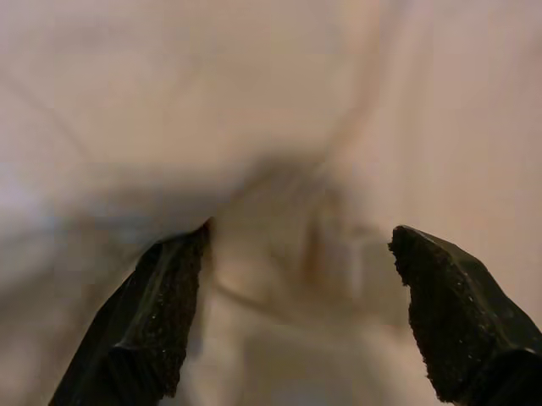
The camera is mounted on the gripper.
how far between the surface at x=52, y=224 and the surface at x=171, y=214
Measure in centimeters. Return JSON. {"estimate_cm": 2.6}
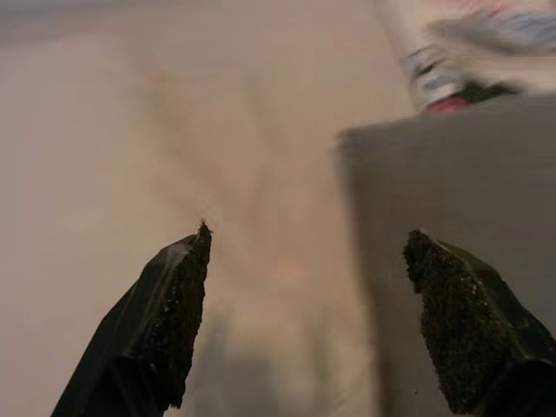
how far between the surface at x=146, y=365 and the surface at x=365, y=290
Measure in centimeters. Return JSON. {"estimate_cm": 33.7}
